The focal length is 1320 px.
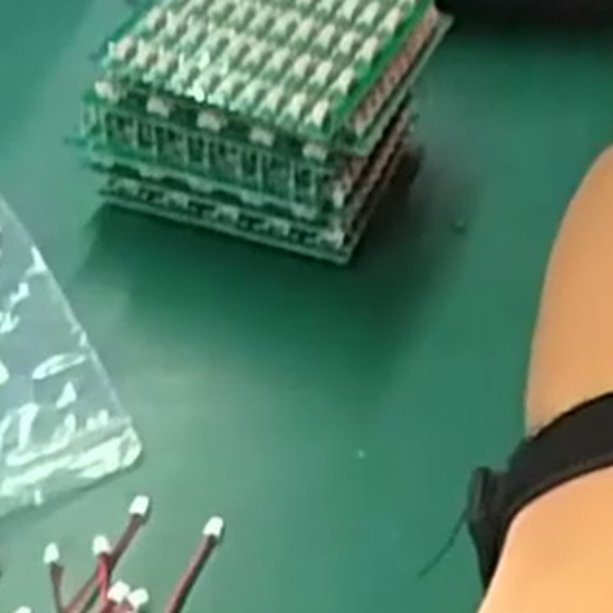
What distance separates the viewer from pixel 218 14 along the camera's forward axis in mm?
426

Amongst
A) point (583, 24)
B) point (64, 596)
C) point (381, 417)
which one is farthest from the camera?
point (583, 24)

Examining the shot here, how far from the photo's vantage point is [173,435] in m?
0.387

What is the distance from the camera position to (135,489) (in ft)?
1.213

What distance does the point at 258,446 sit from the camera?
15.10 inches

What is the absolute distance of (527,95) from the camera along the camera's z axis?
504mm

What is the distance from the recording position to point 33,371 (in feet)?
1.297

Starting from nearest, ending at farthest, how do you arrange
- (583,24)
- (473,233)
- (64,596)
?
(64,596) → (473,233) → (583,24)

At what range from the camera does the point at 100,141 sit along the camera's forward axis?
1.408ft

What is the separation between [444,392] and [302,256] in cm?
6.9

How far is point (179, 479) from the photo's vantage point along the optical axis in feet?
1.227

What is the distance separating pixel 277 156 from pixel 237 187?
17 millimetres

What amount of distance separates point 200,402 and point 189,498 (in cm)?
3.7

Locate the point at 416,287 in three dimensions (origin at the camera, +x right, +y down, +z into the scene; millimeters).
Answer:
(36, -6, 435)

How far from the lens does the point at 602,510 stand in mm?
231

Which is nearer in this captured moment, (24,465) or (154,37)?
(24,465)

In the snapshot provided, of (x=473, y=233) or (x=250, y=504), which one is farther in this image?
(x=473, y=233)

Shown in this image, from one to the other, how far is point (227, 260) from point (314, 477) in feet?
0.311

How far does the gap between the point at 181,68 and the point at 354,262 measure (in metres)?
0.085

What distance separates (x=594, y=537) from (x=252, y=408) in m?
0.183

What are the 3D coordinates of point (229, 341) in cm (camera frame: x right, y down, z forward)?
(-2.4, 1.1, 41.5)

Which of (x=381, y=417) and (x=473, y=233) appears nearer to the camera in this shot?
(x=381, y=417)

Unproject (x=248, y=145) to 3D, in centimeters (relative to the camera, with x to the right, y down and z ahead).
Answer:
(-1.8, -5.1, 41.4)
